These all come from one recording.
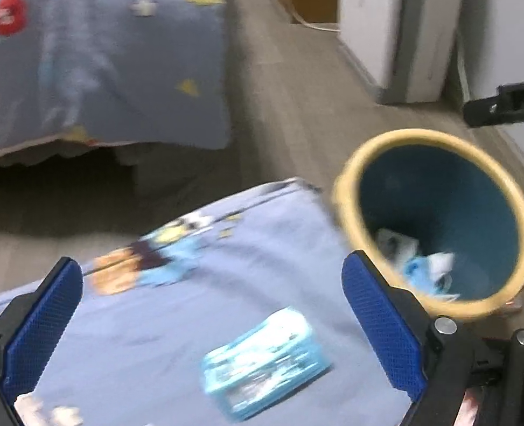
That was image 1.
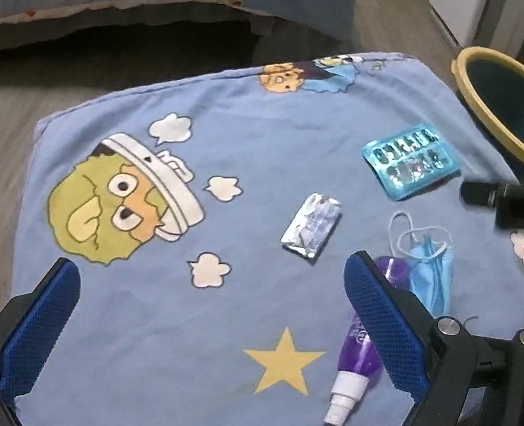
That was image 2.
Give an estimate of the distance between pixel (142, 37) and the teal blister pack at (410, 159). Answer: about 812 mm
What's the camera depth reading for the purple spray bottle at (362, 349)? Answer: about 198 mm
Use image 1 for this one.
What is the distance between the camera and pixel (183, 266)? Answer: about 326 mm
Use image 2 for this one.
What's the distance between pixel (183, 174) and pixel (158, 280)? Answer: about 103 mm
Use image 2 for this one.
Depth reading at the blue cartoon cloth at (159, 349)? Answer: about 216 mm
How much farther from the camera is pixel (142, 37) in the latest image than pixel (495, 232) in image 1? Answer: 421 mm
